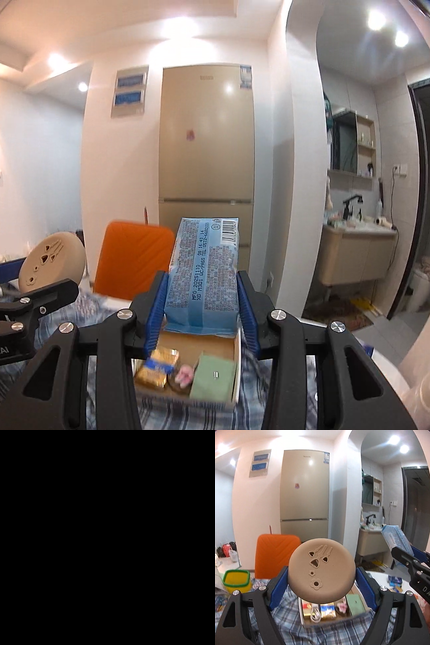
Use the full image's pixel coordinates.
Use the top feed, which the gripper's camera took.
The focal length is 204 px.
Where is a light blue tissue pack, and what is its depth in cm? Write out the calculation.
Pixel: (205, 272)
Edges: (168, 277), (235, 277)
Size in pixels = 235 - 168 = 67 px
Physical size: about 3.8 cm
Distance = focal length * physical size / size in pixels = 204 * 3.8 / 67 = 11.6 cm
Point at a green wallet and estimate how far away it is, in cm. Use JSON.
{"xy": [213, 379], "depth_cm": 26.0}
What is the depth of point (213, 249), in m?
0.120
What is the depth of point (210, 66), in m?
0.901
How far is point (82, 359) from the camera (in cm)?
6.0
